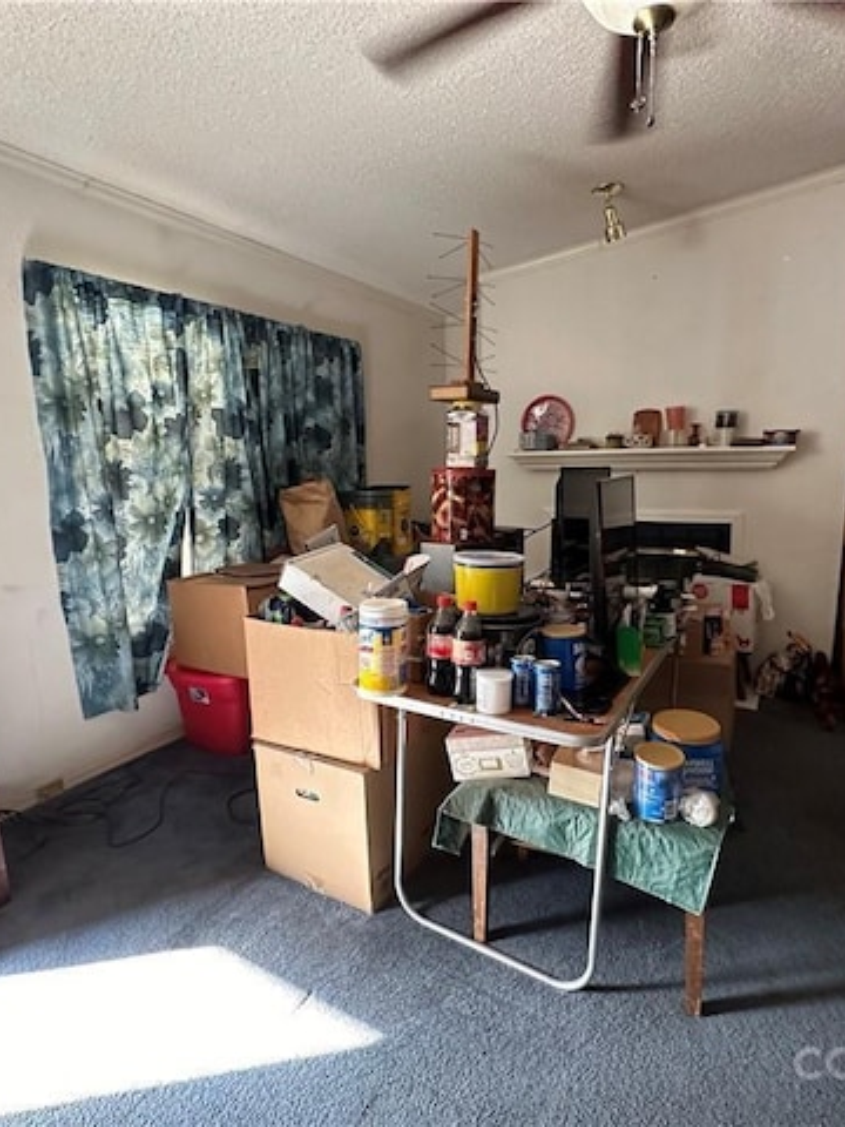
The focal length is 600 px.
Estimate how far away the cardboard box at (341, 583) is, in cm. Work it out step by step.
Edge pixels: (285, 559), (355, 609)
Actual size ≈ 23.5 cm
Size in the image = √((355 − 285)² + (609 − 559)²) = 86 px
Distance = focal length × actual size ÷ size in the image = 600 × 23.5 ÷ 86 = 164.0 cm
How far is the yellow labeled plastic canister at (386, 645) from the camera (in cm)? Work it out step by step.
Edge pixels: (385, 597), (380, 694)
Actual size ≈ 22.7 cm
Size in the image = √((385 − 380)² + (694 − 597)²) = 97 px
Distance = focal length × actual size ÷ size in the image = 600 × 22.7 ÷ 97 = 140.4 cm
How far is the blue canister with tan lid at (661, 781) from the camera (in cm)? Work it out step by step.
Edge pixels: (660, 740), (657, 824)
Actual size ≈ 18.2 cm
Size in the image = √((660 − 657)² + (824 − 740)²) = 84 px
Distance = focal length × actual size ÷ size in the image = 600 × 18.2 ÷ 84 = 130.0 cm
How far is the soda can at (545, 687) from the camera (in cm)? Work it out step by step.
Edge pixels: (546, 659), (546, 716)
Actual size ≈ 12.2 cm
Size in the image = 716 − 659 = 57 px
Distance = focal length × actual size ÷ size in the image = 600 × 12.2 ÷ 57 = 128.4 cm
